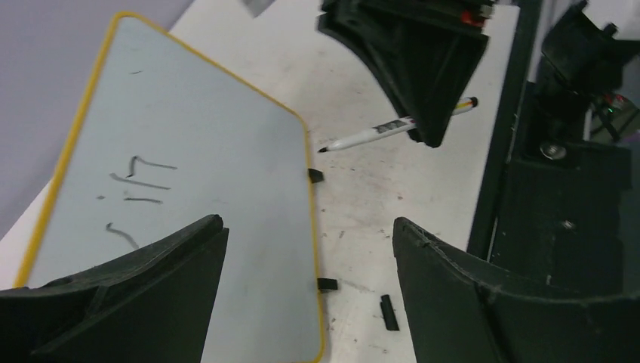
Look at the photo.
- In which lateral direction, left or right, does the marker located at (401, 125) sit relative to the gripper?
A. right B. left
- A
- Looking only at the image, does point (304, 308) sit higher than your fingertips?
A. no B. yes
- A
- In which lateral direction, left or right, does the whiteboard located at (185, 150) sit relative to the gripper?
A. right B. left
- B
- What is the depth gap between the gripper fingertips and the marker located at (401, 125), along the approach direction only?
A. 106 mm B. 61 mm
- A
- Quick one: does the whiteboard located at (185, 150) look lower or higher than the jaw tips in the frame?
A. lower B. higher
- B
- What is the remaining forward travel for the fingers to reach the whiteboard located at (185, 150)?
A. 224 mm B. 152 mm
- B
